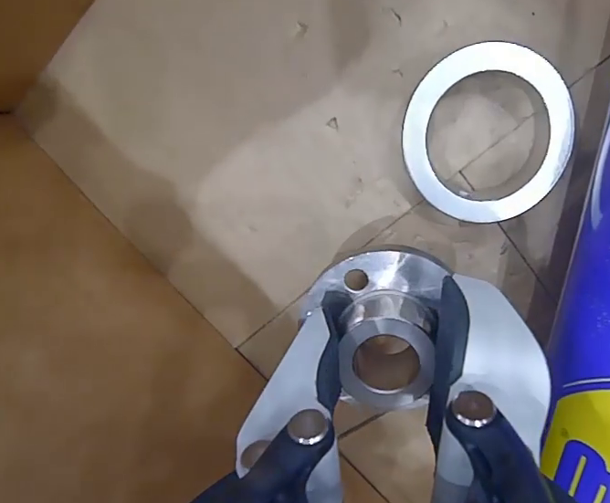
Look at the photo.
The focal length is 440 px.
Query: How far is it from the small flanged silver metal bushing at (387, 273) over to the spot at pixel (109, 71)?
a: 9.7 inches
b: 4.6 inches
Result: b: 4.6 inches
Query: Where along the depth axis is the small flanged silver metal bushing at (387, 273), counting from the camera?
a: 5.2 inches
b: 2.3 inches
c: 3.5 inches
Result: a: 5.2 inches
Query: Is the spot at pixel (182, 349) nearer than 2.7 inches to the camera or not?
a: No
b: Yes
Result: a: No
Query: Camera distance of the spot at pixel (109, 71)?
a: 6.6 inches
b: 11.9 inches
Result: a: 6.6 inches
Query: Now find how far the spot at pixel (417, 234) is from the spot at pixel (148, 347).
a: 2.7 inches
b: 3.9 inches
Result: b: 3.9 inches
Query: Under 5.2 inches from the camera, the spot at pixel (147, 274)?
a: Yes
b: No
Result: b: No
Query: Relative to the spot at pixel (541, 89), how far back does the spot at pixel (148, 347) sit?
a: 0.9 inches
b: 1.7 inches
Result: b: 1.7 inches
Query: how far apart the spot at pixel (147, 274) and the spot at pixel (268, 2)
a: 4.2 inches
b: 8.0 inches
Result: a: 4.2 inches
